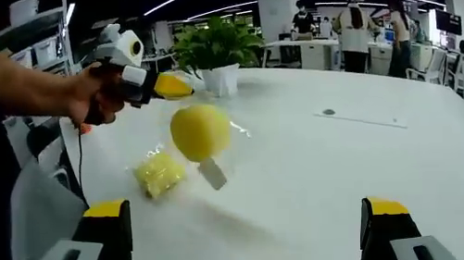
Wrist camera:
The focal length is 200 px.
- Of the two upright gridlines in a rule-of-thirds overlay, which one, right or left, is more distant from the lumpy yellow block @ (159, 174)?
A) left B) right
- B
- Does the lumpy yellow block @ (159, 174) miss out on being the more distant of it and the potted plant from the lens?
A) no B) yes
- B
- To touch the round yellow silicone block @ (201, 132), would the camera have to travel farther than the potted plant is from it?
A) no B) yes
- A
